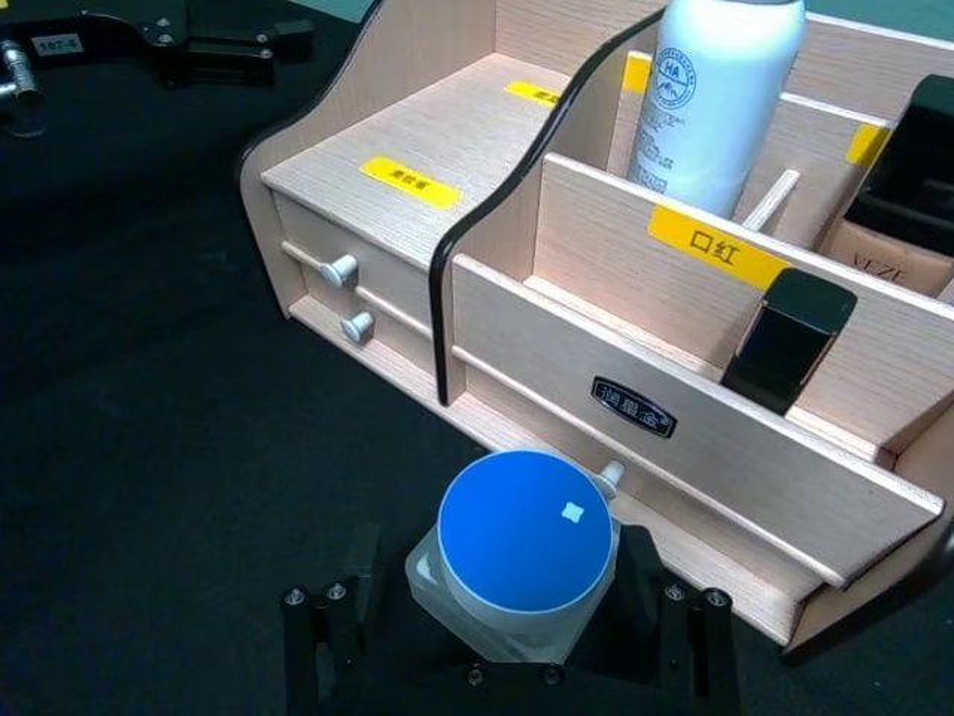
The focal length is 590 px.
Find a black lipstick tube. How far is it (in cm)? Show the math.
Location: (787, 342)
Endpoints: (757, 401), (820, 280)
Apparent size = √((820 - 757)² + (401 - 280)²) = 136 px
Actual size ≈ 3.7 cm
Distance from the camera = focal length · actual size / apparent size = 590 · 3.7 / 136 = 16.1 cm
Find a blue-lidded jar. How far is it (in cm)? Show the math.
Location: (523, 534)
Endpoints: (439, 510), (600, 601)
Apparent size = √((600 - 439)² + (601 - 510)²) = 185 px
Actual size ≈ 5.5 cm
Distance from the camera = focal length · actual size / apparent size = 590 · 5.5 / 185 = 17.5 cm
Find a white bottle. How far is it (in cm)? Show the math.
Location: (713, 105)
Endpoints: (652, 66), (771, 112)
Apparent size = √((771 - 652)² + (112 - 66)²) = 128 px
Actual size ≈ 4.2 cm
Distance from the camera = focal length · actual size / apparent size = 590 · 4.2 / 128 = 19.4 cm
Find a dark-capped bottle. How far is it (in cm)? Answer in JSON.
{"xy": [926, 179], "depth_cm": 17.4}
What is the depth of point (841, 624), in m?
0.169
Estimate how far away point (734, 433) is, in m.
0.171
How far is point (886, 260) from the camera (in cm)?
19.4
